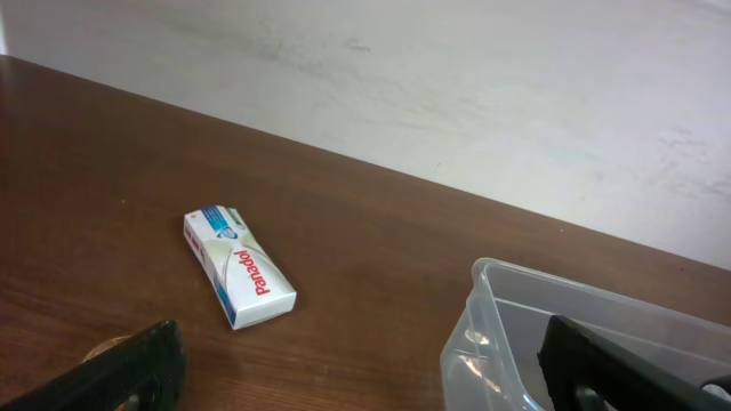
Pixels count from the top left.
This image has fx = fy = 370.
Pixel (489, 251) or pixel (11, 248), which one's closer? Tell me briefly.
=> Pixel (11, 248) is in front.
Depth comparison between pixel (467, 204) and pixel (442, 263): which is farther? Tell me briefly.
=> I think pixel (467, 204).
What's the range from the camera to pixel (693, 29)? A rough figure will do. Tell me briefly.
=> Around 52cm.
